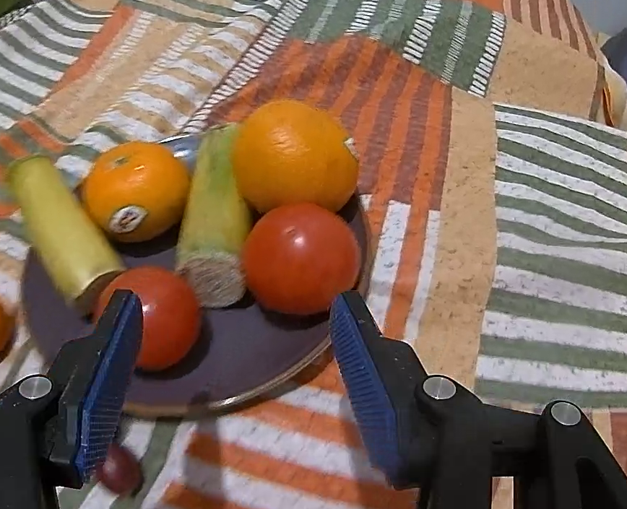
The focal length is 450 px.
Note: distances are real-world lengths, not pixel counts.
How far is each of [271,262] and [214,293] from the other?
0.134 feet

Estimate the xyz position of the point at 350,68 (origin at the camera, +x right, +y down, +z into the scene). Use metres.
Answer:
(0.034, -0.151, 0.346)

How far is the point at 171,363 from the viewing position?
18.2cm

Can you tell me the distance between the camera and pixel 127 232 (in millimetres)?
224

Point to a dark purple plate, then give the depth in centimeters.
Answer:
(247, 370), 19.0 centimeters

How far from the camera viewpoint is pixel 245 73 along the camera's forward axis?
0.345m

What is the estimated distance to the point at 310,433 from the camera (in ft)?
0.596

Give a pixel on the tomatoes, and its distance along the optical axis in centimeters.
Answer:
[160,315], 17.3 centimeters

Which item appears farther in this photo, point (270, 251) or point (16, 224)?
point (16, 224)

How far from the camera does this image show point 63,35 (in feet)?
1.247

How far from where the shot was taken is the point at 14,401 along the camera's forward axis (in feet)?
0.217

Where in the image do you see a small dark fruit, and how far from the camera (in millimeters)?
(120, 467), 159 millimeters

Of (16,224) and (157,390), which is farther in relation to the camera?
(16,224)

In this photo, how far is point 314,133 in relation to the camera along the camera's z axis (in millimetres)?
211

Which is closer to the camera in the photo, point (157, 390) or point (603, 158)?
point (157, 390)

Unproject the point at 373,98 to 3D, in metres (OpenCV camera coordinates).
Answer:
(0.048, -0.117, 0.326)

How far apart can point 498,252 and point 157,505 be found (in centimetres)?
20.6

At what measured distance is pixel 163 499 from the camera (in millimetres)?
162

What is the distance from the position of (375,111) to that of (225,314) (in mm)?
185
